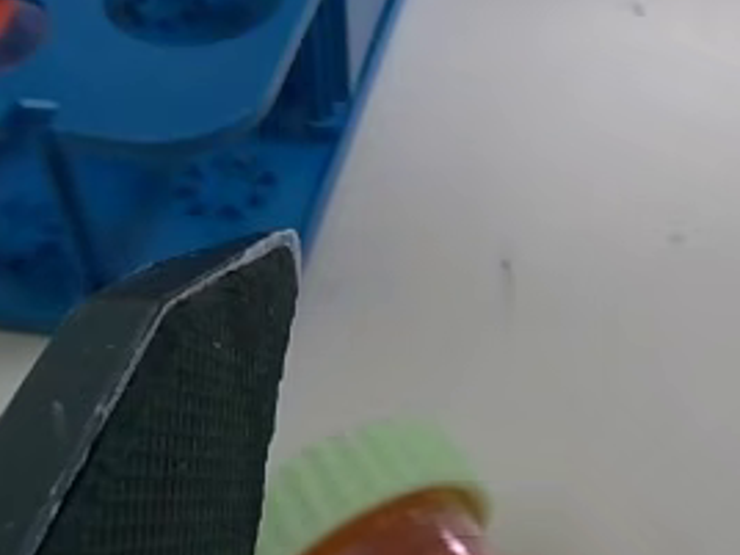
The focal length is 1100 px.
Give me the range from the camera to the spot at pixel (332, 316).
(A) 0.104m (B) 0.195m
B
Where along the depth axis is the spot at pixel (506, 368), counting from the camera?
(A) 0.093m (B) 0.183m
B
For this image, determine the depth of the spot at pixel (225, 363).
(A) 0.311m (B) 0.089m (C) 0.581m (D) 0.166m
B
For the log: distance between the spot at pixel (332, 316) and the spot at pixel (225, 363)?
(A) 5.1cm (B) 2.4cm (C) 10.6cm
C
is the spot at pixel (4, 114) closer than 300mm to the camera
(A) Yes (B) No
A
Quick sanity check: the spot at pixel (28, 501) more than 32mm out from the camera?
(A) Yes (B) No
A
